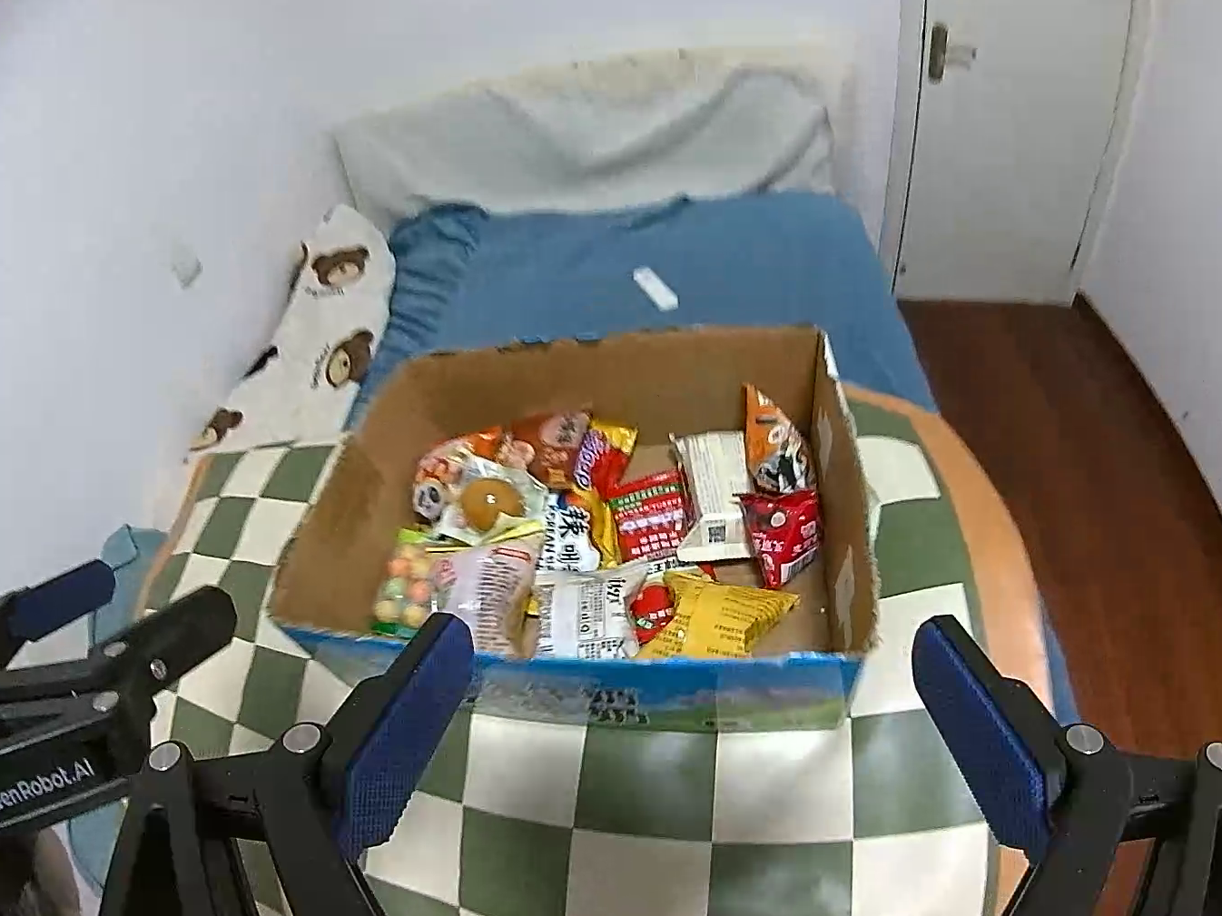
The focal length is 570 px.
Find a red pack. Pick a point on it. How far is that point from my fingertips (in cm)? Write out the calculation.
Where the fingertips would meet: pixel (694, 612), depth ≈ 12.9 cm
Red pack: pixel (783, 526), depth ≈ 33.1 cm
Forward = object depth - fingertip depth = 33.1 - 12.9 = 20.2 cm
Right of the fingertips ≈ 5.4 cm
Down from the fingertips ≈ 0.5 cm
Distance = √(forward² + right² + down²) = √(20.2² + 5.4² + 0.5²) = 20.9 cm
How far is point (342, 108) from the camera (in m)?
1.211
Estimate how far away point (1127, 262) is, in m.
1.427
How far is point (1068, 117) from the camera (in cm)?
123.6
